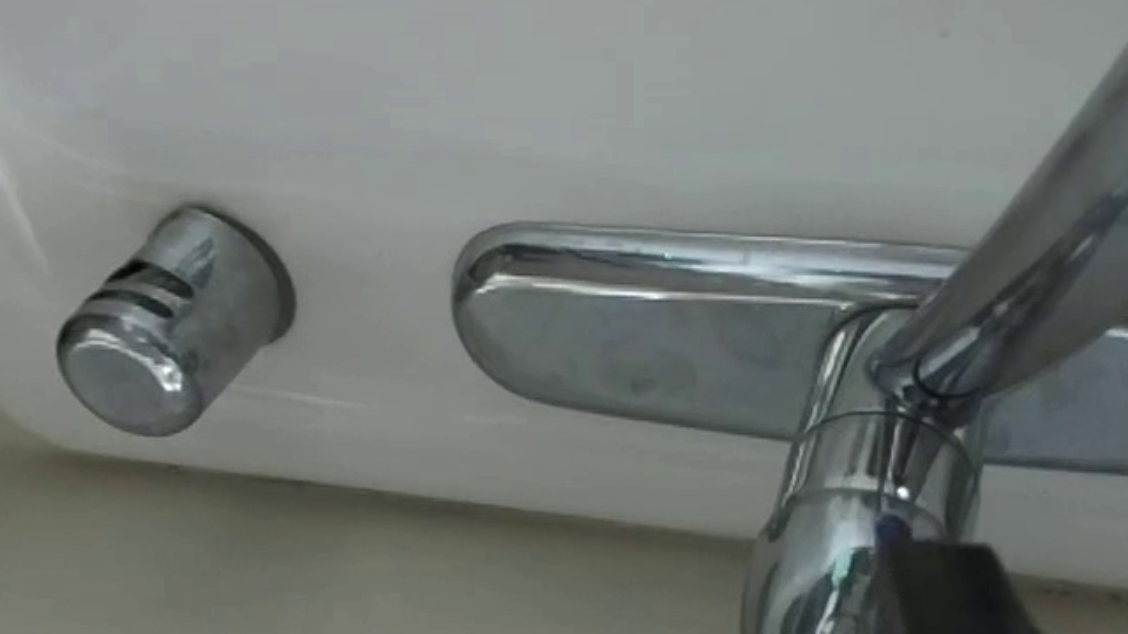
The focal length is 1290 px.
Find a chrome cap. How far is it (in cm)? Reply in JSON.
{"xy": [173, 324], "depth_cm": 36.1}
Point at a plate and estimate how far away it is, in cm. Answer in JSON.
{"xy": [632, 350], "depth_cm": 36.7}
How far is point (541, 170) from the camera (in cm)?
35.7
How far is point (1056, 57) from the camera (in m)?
0.308
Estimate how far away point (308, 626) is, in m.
0.428
